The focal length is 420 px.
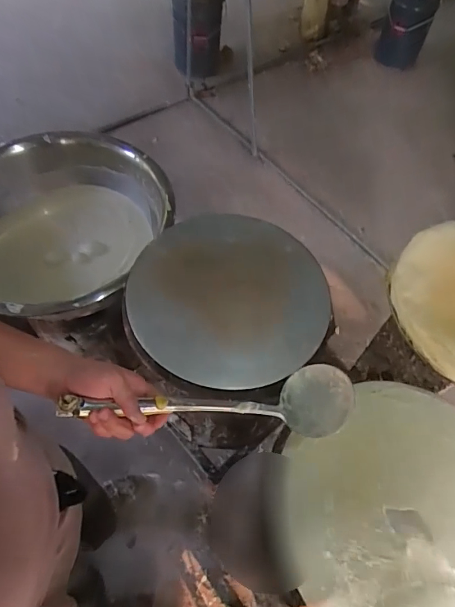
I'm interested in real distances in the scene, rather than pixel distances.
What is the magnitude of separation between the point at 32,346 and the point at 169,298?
16.01 inches

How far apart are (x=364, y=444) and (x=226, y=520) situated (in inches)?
33.18

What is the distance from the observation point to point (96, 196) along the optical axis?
4.136 ft

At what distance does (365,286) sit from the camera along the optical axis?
1.837m

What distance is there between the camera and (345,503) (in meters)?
0.629

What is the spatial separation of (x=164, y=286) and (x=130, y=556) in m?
0.944

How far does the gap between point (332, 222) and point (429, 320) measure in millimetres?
1422

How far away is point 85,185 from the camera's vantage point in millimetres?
1267

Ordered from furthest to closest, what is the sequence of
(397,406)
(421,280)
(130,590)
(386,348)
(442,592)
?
(130,590), (386,348), (421,280), (397,406), (442,592)

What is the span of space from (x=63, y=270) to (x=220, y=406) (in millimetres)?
751

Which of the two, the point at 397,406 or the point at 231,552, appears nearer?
the point at 397,406

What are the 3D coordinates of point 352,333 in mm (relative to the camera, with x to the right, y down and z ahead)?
(526, 126, 1763)

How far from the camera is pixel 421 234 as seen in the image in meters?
0.875

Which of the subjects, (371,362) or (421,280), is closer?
(421,280)

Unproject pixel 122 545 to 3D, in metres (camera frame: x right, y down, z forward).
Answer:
(-0.329, 0.754, 1.307)

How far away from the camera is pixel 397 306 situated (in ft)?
2.665

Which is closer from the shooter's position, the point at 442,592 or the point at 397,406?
the point at 442,592

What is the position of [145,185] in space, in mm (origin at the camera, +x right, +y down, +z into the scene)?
(-237, -340, 1205)

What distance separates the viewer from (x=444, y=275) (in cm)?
84.3

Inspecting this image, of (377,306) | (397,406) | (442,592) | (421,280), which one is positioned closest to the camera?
(442,592)

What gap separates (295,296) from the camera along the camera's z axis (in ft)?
2.834

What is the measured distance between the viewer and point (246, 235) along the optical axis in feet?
3.020

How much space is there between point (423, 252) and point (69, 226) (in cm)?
92.7
